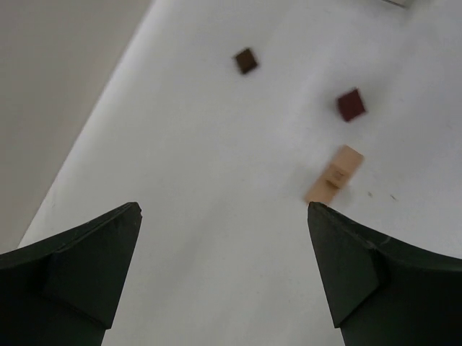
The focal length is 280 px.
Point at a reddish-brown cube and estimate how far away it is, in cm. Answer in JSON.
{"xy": [350, 104], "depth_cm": 37.1}
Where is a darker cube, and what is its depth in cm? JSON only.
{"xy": [246, 60], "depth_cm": 42.2}
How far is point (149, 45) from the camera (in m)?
0.499
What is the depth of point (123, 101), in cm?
50.7
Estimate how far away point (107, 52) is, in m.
0.500
